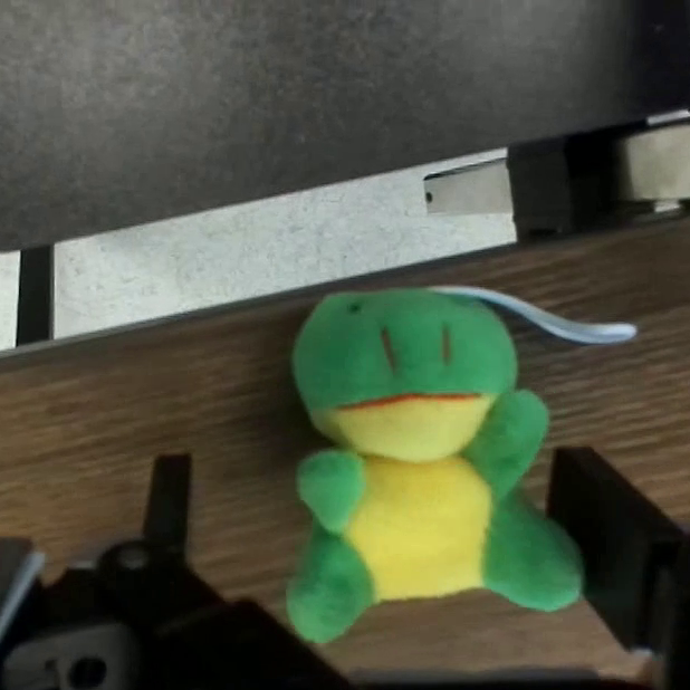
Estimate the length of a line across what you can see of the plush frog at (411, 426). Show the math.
Physical size ≈ 5.4 cm
Edge pixels: (393, 291), (435, 595)
Size in the image = √((435 − 393)² + (595 − 291)²) = 307 px
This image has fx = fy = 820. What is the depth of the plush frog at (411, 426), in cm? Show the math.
Depth = focal length × physical size / size in the image = 820 × 5.4 / 307 = 14.4 cm
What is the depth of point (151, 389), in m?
0.168
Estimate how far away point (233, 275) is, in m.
0.848
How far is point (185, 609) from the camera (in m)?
0.103
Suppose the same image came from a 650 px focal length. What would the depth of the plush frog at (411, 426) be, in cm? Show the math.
Depth = focal length × physical size / size in the image = 650 × 5.4 / 307 = 11.4 cm
